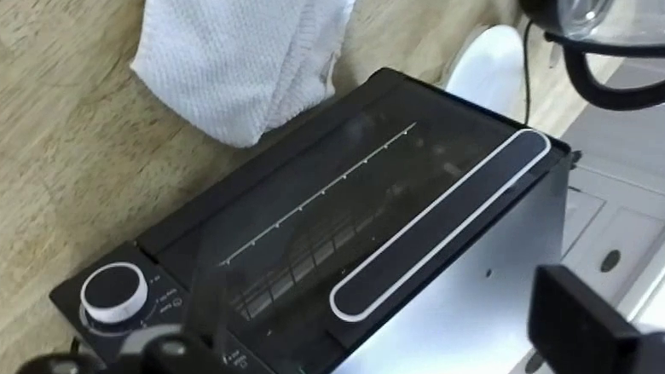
camera depth of point [453, 206]	45 cm.
more distant of point [488, 41] / point [95, 318]	Point [488, 41].
far object point [569, 116] vs point [128, 153]	Point [569, 116].
point [577, 286] distance to camera	15 cm.
camera depth of point [126, 57]	42 cm.
point [577, 286] distance from point [126, 57]	35 cm.
